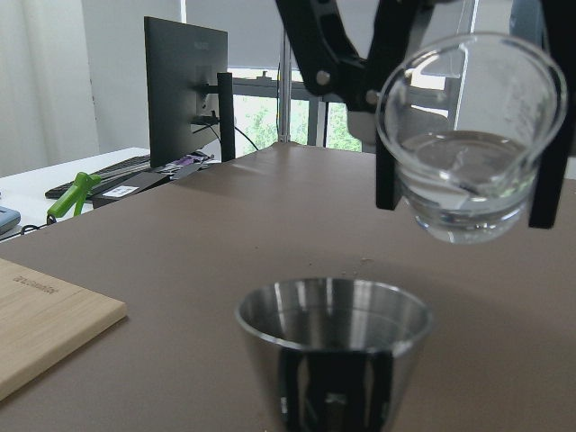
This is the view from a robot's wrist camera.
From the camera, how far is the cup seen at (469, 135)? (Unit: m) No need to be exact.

0.12

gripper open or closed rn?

Closed around a clear cup

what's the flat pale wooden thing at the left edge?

It looks like a wooden board, probably a cutting board.

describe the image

A black robot gripper holds a clear cup of liquid above a brown table with a shiny metal cup and a wooden board on it, and a monitor and keyboard sit on a white desk behind.

